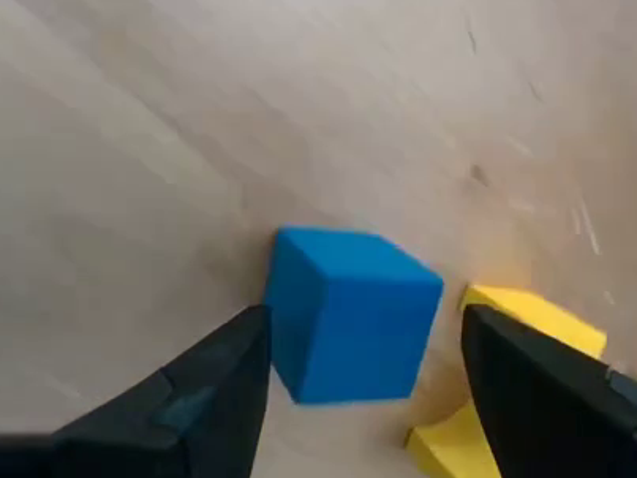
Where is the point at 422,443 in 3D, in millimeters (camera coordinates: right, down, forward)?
(33, 65, 162)

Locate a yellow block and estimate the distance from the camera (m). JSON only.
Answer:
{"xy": [463, 456], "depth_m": 0.156}

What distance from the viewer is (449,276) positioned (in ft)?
0.494

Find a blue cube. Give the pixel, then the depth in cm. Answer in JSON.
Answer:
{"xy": [353, 312], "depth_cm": 10.4}

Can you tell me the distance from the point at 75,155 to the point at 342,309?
6.0cm

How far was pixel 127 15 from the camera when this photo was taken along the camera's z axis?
0.096m

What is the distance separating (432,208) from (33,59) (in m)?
0.098

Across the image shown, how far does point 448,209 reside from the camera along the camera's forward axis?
0.142 meters

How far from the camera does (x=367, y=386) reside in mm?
114

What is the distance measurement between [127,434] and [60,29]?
74mm

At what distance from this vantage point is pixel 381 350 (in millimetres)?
111

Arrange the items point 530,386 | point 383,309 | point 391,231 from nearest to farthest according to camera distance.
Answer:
point 530,386 → point 383,309 → point 391,231

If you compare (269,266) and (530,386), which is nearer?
(530,386)

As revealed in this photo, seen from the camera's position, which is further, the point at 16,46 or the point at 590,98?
the point at 590,98

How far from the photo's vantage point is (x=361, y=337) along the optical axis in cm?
10.8

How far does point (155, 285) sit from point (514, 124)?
4.09 inches

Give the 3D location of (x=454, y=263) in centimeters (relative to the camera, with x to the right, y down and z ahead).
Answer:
(4.0, 0.7, 15.0)

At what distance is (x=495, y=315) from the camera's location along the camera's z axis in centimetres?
10.0

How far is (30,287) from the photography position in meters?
0.105
